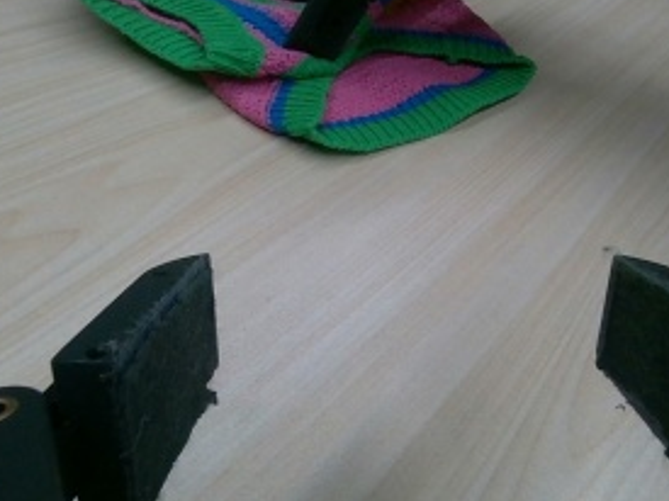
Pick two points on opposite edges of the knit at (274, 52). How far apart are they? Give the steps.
Physical span ~ 20.1 cm
Opposite edges: (126, 35), (527, 83)
Span in pixels = sqrt((527 - 126)**2 + (83 - 35)**2) = 404 px
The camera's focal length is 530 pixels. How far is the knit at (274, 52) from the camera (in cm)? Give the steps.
Depth = focal length * physical span / span in pixels = 530 * 20.1 / 404 = 26.4 cm
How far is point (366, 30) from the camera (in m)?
0.275
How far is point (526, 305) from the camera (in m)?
0.190
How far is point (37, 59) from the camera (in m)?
0.241
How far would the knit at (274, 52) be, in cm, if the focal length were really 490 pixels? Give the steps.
Depth = focal length * physical span / span in pixels = 490 * 20.1 / 404 = 24.4 cm
